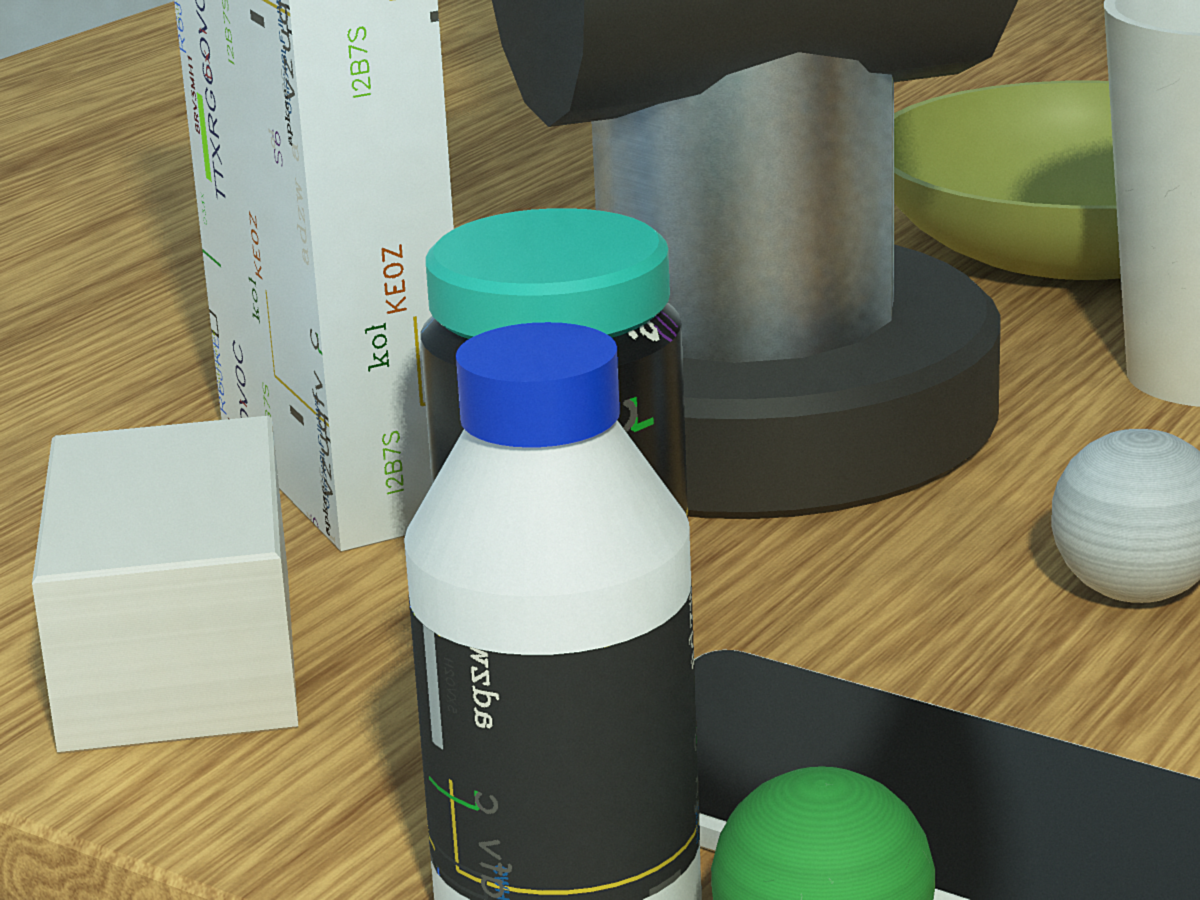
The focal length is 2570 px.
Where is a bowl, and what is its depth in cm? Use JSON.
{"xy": [1014, 163], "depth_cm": 91.9}
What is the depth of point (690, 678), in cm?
49.9
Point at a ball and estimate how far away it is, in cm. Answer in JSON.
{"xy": [1131, 515], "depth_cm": 61.3}
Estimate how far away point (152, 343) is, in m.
0.832
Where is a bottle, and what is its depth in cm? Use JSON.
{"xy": [553, 638], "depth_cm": 47.3}
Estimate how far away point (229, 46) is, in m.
0.674
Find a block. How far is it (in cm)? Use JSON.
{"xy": [164, 586], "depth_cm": 57.9}
